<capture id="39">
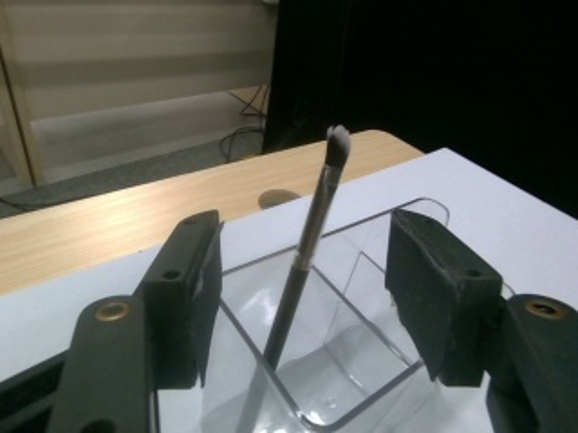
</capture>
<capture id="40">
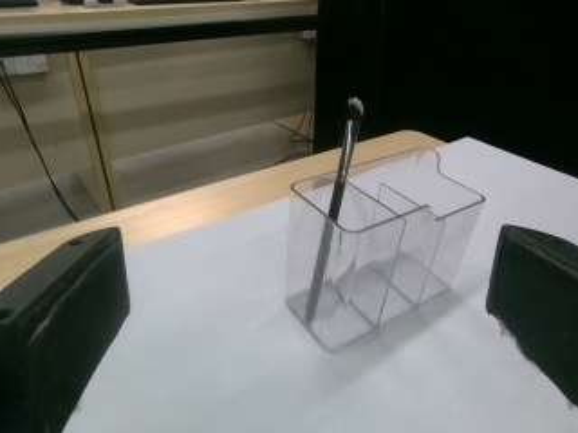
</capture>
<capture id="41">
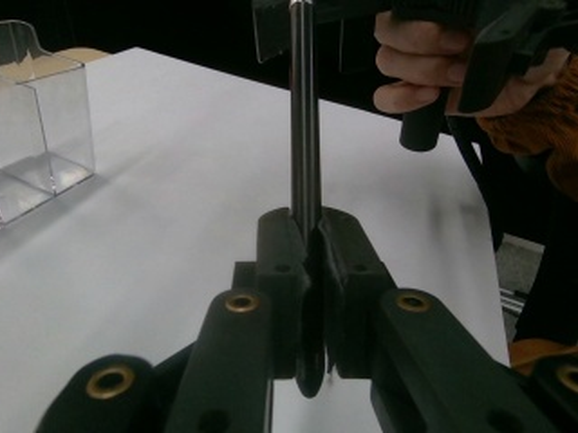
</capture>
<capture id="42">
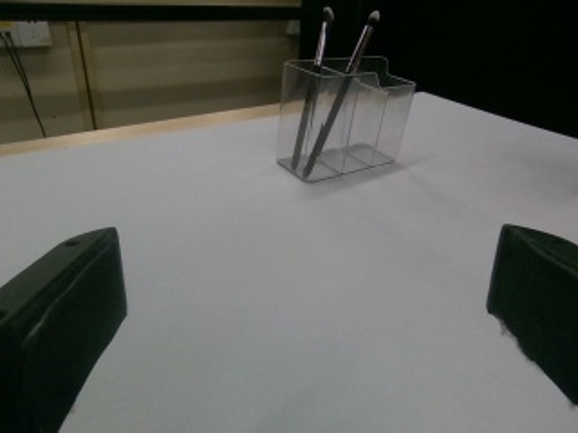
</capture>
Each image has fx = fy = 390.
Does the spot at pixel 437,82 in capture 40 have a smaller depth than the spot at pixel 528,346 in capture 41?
No
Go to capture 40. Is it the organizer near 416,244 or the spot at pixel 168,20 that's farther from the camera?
The spot at pixel 168,20
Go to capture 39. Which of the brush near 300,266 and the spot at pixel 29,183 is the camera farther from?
The spot at pixel 29,183
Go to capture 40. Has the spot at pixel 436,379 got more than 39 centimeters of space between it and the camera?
No
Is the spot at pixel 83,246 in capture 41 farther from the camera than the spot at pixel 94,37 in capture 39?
No
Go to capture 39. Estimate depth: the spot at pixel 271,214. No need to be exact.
33 centimeters
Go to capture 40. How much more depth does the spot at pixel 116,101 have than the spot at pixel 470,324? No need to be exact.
103 centimeters
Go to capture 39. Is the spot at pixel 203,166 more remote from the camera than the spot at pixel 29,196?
Yes
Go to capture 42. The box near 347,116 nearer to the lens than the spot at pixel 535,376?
No
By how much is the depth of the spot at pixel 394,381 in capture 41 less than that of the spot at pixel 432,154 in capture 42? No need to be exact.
40 centimeters
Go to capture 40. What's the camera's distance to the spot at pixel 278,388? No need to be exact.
24 centimeters
